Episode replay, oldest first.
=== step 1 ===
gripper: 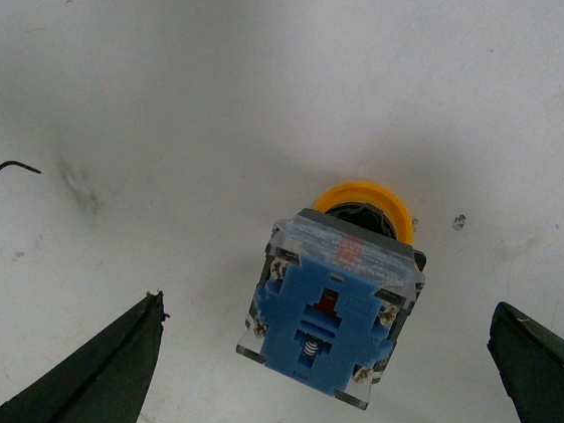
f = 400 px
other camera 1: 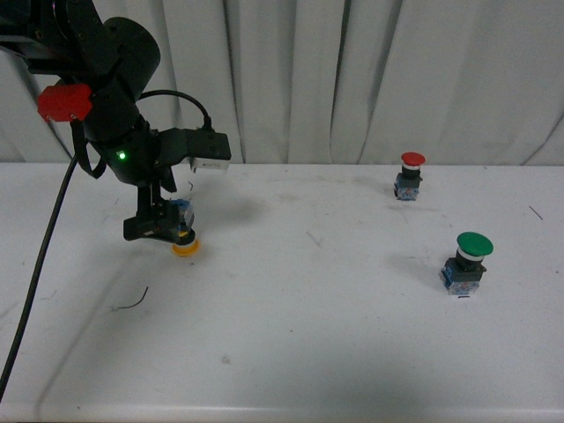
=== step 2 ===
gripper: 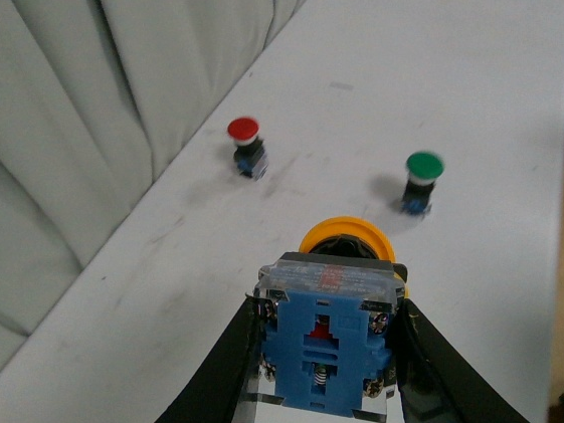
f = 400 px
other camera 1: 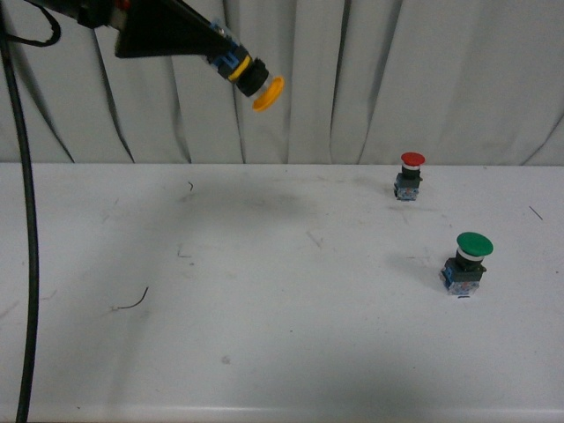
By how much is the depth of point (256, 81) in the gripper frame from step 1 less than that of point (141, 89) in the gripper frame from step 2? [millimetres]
282 millimetres

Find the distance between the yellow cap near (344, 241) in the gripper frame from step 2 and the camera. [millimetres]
136 millimetres

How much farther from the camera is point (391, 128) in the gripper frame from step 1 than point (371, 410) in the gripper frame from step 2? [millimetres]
54 millimetres

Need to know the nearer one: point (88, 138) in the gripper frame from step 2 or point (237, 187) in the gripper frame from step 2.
point (88, 138) in the gripper frame from step 2

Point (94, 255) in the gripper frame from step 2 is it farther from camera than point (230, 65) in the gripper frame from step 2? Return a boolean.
false

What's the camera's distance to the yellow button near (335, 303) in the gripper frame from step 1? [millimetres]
87 millimetres

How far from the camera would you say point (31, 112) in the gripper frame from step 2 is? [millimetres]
311 millimetres

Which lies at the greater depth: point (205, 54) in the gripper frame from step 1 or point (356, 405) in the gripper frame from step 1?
point (205, 54) in the gripper frame from step 1

